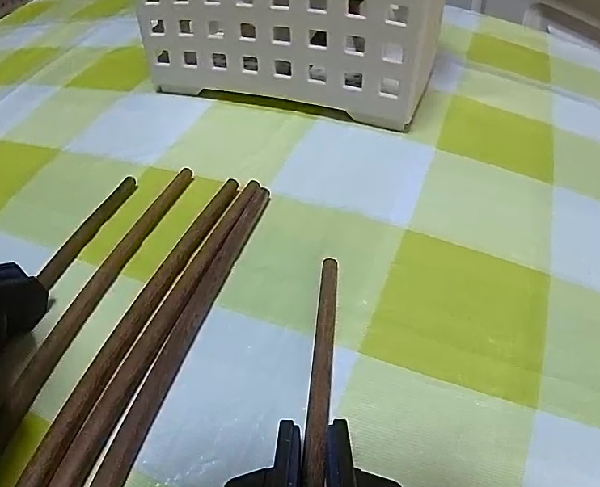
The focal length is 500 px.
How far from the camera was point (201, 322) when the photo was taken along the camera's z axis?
6.02 inches

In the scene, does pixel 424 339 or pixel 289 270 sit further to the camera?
pixel 289 270

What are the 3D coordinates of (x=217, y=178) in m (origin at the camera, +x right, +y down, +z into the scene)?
(-0.034, -0.027, 0.204)

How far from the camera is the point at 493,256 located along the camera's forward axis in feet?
0.57

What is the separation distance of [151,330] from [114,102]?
0.532ft

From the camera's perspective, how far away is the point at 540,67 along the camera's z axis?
295 millimetres

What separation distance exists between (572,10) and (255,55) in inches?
15.59

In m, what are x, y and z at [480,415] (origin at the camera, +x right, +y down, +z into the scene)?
(0.052, 0.048, 0.130)

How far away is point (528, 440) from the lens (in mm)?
123

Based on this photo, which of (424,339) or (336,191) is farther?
(336,191)

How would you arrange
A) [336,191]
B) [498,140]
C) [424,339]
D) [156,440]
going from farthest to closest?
[498,140] > [336,191] > [424,339] > [156,440]

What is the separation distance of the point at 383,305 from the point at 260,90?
0.435 ft

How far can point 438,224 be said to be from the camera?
184 millimetres

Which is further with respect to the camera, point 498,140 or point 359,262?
point 498,140

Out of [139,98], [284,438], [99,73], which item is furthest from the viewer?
[99,73]

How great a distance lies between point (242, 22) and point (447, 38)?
16.8cm

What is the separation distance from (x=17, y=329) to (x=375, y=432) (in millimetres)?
119

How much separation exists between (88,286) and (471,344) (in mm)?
128

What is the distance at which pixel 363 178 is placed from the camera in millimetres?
203

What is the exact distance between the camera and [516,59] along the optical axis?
0.30 meters

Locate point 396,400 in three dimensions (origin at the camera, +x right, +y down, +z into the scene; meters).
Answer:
(0.027, 0.044, 0.134)

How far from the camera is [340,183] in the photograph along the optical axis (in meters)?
0.20

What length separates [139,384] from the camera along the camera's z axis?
5.47 inches
